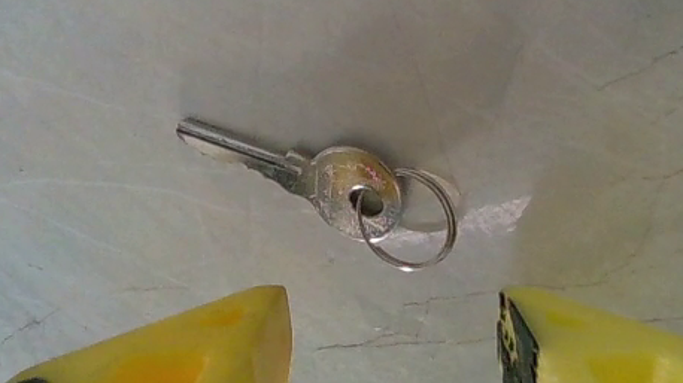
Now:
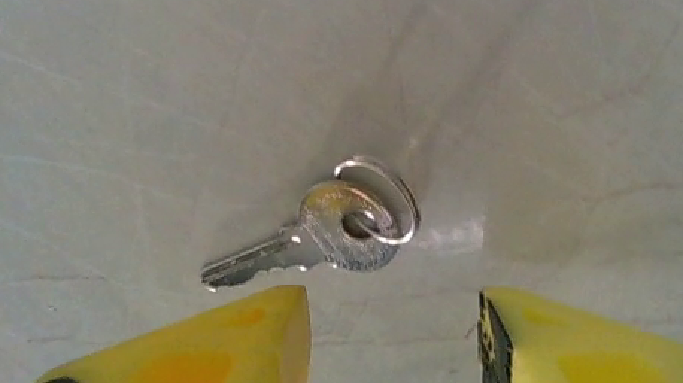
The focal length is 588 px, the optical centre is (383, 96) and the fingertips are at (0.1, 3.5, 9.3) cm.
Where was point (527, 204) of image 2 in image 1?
[579, 188]
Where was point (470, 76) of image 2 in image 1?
[490, 54]
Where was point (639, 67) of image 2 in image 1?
out of view
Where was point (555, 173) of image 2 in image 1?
[607, 152]
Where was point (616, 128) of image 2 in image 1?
[673, 95]
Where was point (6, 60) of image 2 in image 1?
[62, 95]
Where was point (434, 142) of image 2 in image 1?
[465, 129]
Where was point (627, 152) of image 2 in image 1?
out of view
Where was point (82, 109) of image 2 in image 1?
[132, 133]
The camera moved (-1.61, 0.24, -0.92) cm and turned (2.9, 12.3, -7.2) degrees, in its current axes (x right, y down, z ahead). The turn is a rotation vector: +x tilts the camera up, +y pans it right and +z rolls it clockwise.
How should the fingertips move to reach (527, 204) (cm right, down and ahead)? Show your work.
Match in image 1: (579, 188)
Lens distortion: small
Corrected for the turn = (579, 188) rotated by (-2.9, -12.3, 7.2) degrees = (433, 229)
Disparity in x = 433 - 527 = -94 px
Pixels from centre = 433 - 383 = 50 px
Depth = (focal length × move right - pixels from centre × move ahead) / disparity = (588 × (-1.61) - 50 × (-0.92)) / (-94) = (-946.68 - (-46)) / (-94) = -900.68 / (-94) = 9.6 cm
Right of the camera = (x - centre x) × depth / focal length = (527 - 383) × 9.6 / 588 = 2.4 cm
Down from the camera = (y - centre y) × depth / focal length = (204 - 96) × 9.6 / 588 = 1.8 cm
From the fingertips = (right, down, depth) - fingertips = (2.4, 1.8, 9.6) - (0.1, 3.5, 9.3) = (2.3, -1.7, 0.3) cm
Between the fingers? maybe
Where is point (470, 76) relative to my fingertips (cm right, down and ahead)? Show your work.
Match in image 1: (490, 54)
Lens distortion: small
Corrected for the turn = (490, 54) rotated by (-2.9, -12.3, 7.2) degrees = (365, 90)
Disparity in x = 365 - 470 = -105 px
Pixels from centre = 365 - 383 = -18 px
Depth = (focal length × move right - pixels from centre × move ahead) / disparity = (588 × (-1.61) - (-18) × (-0.92)) / (-105) = (-946.68 - 16.56) / (-105) = -963.24 / (-105) = 9.2 cm
Right of the camera = (x - centre x) × depth / focal length = (470 - 383) × 9.2 / 588 = 1.4 cm
Down from the camera = (y - centre y) × depth / focal length = (76 - 96) × 9.2 / 588 = -0.3 cm
From the fingertips = (right, down, depth) - fingertips = (1.4, -0.3, 9.2) - (0.1, 3.5, 9.3) = (1.3, -3.8, -0.1) cm
Between the fingers? no
